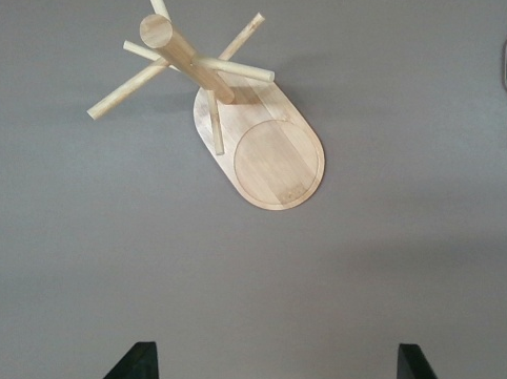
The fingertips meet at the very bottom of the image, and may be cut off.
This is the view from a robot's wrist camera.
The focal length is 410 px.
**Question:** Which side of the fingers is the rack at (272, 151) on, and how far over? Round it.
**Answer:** 0.03 metres left, roughly.

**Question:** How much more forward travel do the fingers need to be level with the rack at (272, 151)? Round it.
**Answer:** About 0.43 metres.

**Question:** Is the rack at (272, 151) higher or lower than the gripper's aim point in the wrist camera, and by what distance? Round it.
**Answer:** Move 0.11 metres up.

